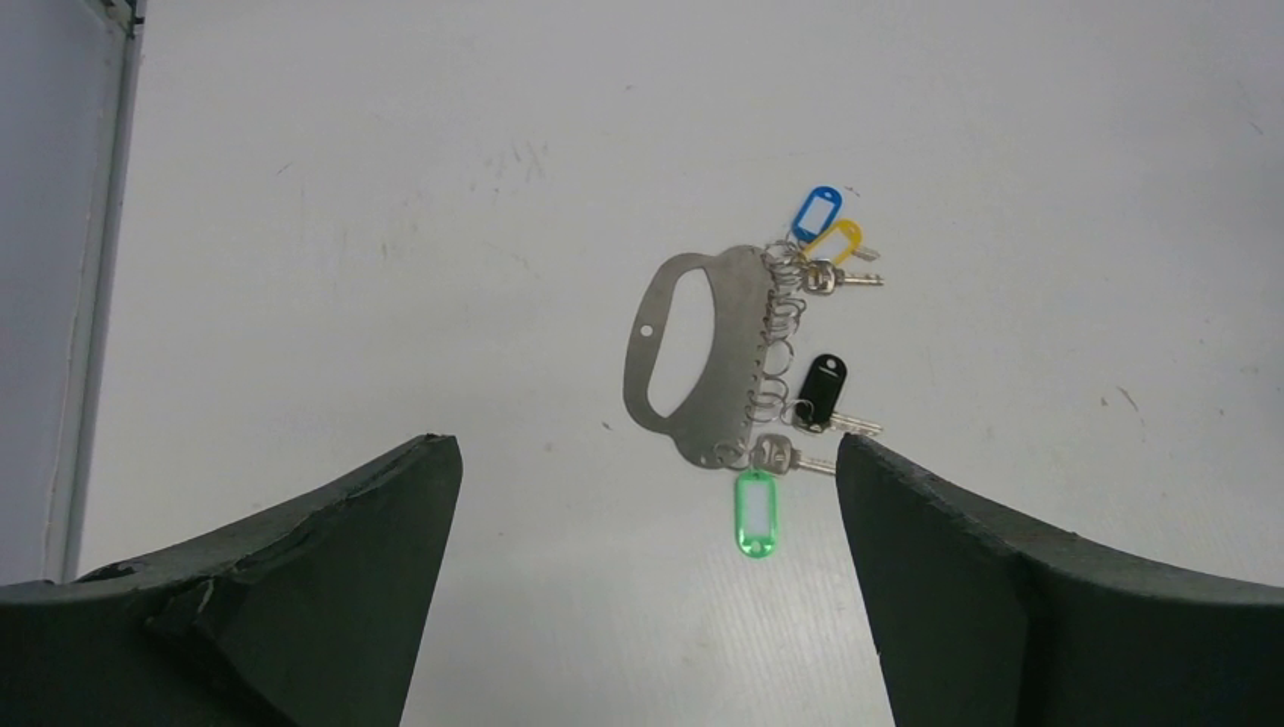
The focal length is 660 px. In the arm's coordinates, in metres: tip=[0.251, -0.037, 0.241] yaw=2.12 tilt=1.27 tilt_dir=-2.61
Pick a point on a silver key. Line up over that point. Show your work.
Silver key: at (827, 276)
Where the gripper would land: (632, 564)
Error right in the picture ≈ 0.124 m
Error up in the picture ≈ 0.180 m
Picture right, in the arm's axes = (cos(yaw), sin(yaw)) = (cos(2.12), sin(2.12)) = (-0.522, 0.853)
Picture up, in the arm's axes = (-sin(yaw), cos(yaw)) = (-0.853, -0.522)
Move = error right × picture right + error up × picture up = 0.124 × (-0.522, 0.853) + 0.180 × (-0.853, -0.522) = (-0.218, 0.012) m
Goal = tip + move = (0.251, -0.037) + (-0.218, 0.012) = (0.033, -0.025) m
Length of the move = √((-0.218)² + 0.012²) = 0.218 m
Already lined up (within 0.02 m)? 0.218 ≥ 0.02, so no
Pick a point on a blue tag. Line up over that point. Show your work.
Blue tag: at (818, 212)
Where the gripper would land: (632, 564)
Error right in the picture ≈ 0.123 m
Error up in the picture ≈ 0.230 m
Picture right, in the arm's axes = (cos(yaw), sin(yaw)) = (cos(2.12), sin(2.12)) = (-0.522, 0.853)
Picture up, in the arm's axes = (-sin(yaw), cos(yaw)) = (-0.853, -0.522)
Move = error right × picture right + error up × picture up = 0.123 × (-0.522, 0.853) + 0.230 × (-0.853, -0.522) = (-0.260, -0.015) m
Goal = tip + move = (0.251, -0.037) + (-0.260, -0.015) = (-0.009, -0.052) m
Length of the move = √((-0.260)² + (-0.015)²) = 0.260 m
Already lined up (within 0.02 m)? 0.260 ≥ 0.02, so no
